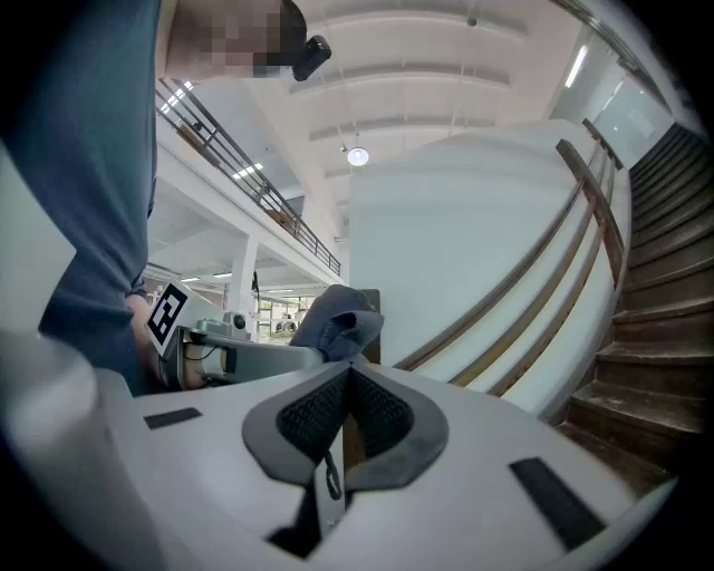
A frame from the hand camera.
Question: Where along the depth axis is the spot at (432, 373), counting from the camera in centimeters?
Answer: 66.3 cm

Question: Of the spot at (474, 346) and the spot at (331, 141), which one is farther from the camera?
Answer: the spot at (331, 141)

Question: Depth check: is the spot at (345, 162) in front of the spot at (473, 181) from the camera's point of view? (yes/no)
Answer: no

Question: In this image, is the spot at (202, 236) over 500 cm away from the camera? (yes/no)
Answer: no

Question: How far away does the spot at (406, 199) sit from the point where this was shot in centimeters?
Answer: 87.4 cm

Question: Measure the spot at (474, 346) to the spot at (345, 162), straight line. (in centimeters)
Answer: 614.9 cm

